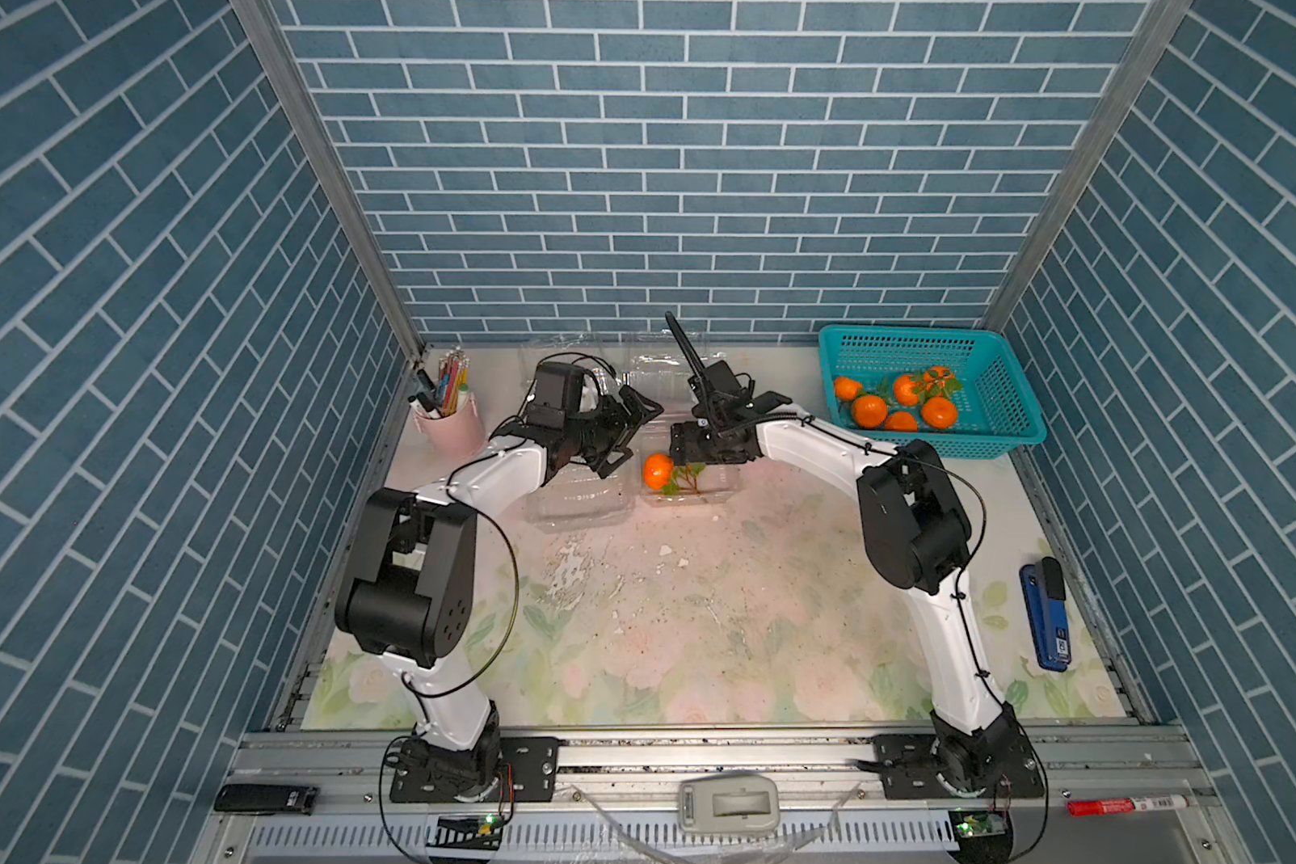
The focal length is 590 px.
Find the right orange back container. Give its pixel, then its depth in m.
(938, 412), 1.079 m
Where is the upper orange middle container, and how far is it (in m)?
(905, 385), 1.096 m
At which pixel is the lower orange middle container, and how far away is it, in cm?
(940, 374), 110.4 cm
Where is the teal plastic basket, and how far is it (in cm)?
(996, 415), 108.4 cm
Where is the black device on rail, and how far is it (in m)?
(296, 798), 0.704 m
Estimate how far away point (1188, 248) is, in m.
0.778
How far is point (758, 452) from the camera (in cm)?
76.1
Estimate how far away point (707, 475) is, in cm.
102.8
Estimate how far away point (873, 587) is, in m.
0.917
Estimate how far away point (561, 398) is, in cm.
75.6
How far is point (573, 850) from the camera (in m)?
0.701
